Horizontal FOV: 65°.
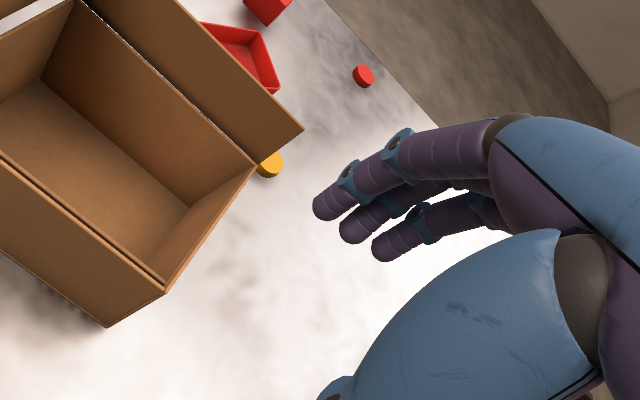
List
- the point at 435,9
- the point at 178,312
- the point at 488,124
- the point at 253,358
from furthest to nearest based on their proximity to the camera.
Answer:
the point at 435,9 > the point at 253,358 > the point at 178,312 > the point at 488,124

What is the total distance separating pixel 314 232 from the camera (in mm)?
641

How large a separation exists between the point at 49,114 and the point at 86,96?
0.129 feet

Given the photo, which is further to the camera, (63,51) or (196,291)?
(196,291)

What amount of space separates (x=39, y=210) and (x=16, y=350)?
13.0cm

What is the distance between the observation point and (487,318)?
0.08 m

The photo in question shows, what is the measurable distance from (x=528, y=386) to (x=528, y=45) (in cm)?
470.9

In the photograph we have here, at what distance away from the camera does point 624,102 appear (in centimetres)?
503.8

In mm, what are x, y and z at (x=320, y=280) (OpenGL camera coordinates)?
(1, -99, -616)

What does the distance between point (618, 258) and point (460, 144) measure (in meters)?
0.07

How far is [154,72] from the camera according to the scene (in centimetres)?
41.9

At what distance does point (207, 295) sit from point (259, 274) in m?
0.07

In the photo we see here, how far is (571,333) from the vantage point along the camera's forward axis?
0.08 meters

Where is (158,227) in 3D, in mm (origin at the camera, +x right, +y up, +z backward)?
(-161, -27, -498)

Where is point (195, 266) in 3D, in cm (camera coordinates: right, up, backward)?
(-12.8, -6.8, -51.4)

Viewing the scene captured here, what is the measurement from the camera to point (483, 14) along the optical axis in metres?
3.82

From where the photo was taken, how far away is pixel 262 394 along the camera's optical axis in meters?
0.51

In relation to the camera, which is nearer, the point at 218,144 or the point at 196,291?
the point at 218,144

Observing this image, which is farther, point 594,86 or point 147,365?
point 594,86

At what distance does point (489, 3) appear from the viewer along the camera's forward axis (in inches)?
158.07

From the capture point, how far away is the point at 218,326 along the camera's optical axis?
19.87 inches

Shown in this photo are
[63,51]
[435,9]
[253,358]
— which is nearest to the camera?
[63,51]

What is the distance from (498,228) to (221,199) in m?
0.29
